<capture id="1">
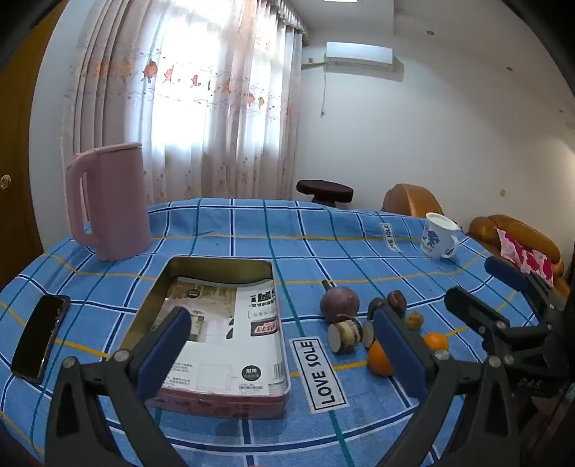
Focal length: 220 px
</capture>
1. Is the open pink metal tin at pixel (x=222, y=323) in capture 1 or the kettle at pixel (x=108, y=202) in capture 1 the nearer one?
Pretty sure it's the open pink metal tin.
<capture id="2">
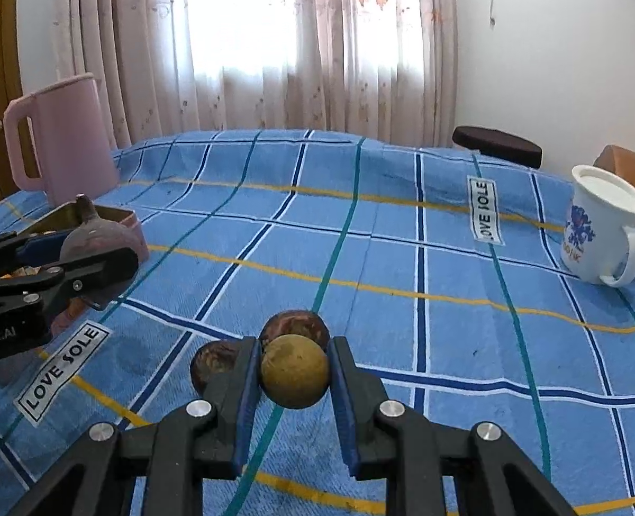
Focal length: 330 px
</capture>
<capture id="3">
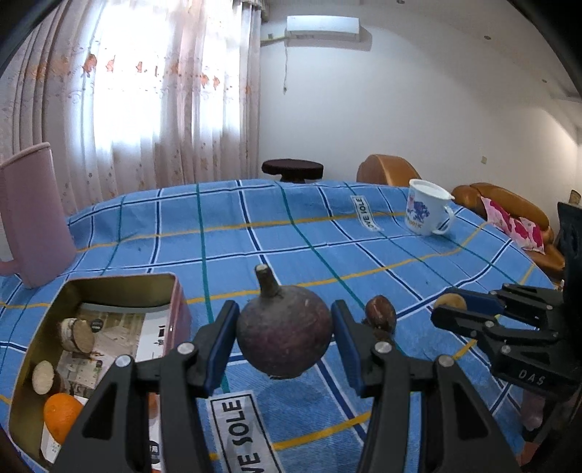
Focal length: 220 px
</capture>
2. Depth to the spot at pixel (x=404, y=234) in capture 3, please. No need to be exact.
0.39 m or so.
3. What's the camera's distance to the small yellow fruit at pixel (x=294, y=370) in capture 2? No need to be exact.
It's about 0.10 m away.
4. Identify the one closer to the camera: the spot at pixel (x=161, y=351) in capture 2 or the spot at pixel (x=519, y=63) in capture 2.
The spot at pixel (x=161, y=351) in capture 2 sits closer.
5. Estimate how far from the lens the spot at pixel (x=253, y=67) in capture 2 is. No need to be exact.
Its depth is about 1.16 m.
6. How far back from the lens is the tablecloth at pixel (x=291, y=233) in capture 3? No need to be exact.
I'd say 0.36 m.
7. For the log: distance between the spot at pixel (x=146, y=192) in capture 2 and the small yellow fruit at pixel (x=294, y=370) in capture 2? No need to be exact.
It's about 0.44 m.
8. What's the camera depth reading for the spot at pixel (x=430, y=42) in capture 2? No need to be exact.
Around 1.71 m.
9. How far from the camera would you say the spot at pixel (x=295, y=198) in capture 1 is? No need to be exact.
Maybe 2.68 m.
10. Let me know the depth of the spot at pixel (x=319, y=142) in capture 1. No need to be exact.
It's 2.43 m away.
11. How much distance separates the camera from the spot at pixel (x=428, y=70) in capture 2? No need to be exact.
Looks like 1.81 m.
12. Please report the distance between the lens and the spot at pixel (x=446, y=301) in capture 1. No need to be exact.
0.12 m from the camera.
